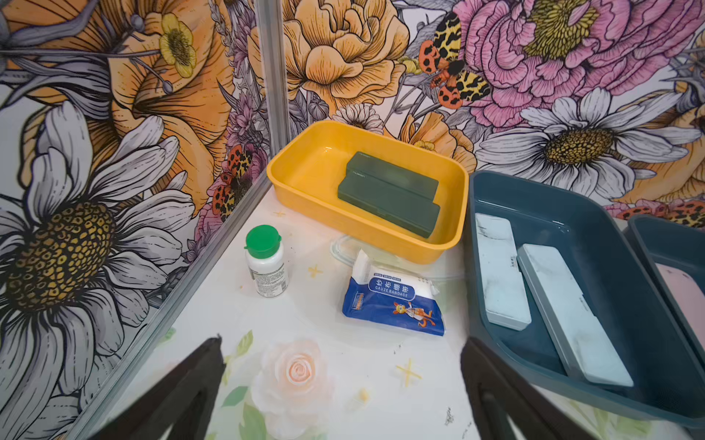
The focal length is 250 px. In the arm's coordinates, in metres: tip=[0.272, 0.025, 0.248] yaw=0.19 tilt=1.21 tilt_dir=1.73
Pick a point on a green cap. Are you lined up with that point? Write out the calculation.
Green cap: pixel (263, 241)
Where the gripper would land if lowered vertically: (328, 417)
Offset right in the image ≈ -0.085 m
Offset up in the image ≈ 0.149 m
Image right, in the arm's axes = (cos(yaw), sin(yaw)) = (cos(0.19), sin(0.19)) = (0.982, 0.189)
Image up, in the arm's axes = (-sin(yaw), cos(yaw)) = (-0.189, 0.982)
Move = offset right * image right + offset up * image up = -0.085 * (0.982, 0.189) + 0.149 * (-0.189, 0.982) = (-0.112, 0.130) m
Target = tip + move = (0.272, 0.025) + (-0.112, 0.130) = (0.160, 0.155) m
Distance to move = sqrt((-0.112)^2 + 0.130^2) = 0.172 m
Lined up (within 0.02 m)? 0.172 >= 0.02, so no
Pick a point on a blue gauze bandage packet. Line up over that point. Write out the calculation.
Blue gauze bandage packet: pixel (394, 300)
Where the gripper would land if lowered vertically: (328, 417)
Offset right in the image ≈ 0.087 m
Offset up in the image ≈ 0.119 m
Image right, in the arm's axes = (cos(yaw), sin(yaw)) = (cos(0.19), sin(0.19)) = (0.982, 0.189)
Image up, in the arm's axes = (-sin(yaw), cos(yaw)) = (-0.189, 0.982)
Move = offset right * image right + offset up * image up = 0.087 * (0.982, 0.189) + 0.119 * (-0.189, 0.982) = (0.063, 0.133) m
Target = tip + move = (0.272, 0.025) + (0.063, 0.133) = (0.335, 0.158) m
Distance to move = sqrt(0.063^2 + 0.133^2) = 0.147 m
Lined up before moving (within 0.02 m)? 0.147 >= 0.02, so no
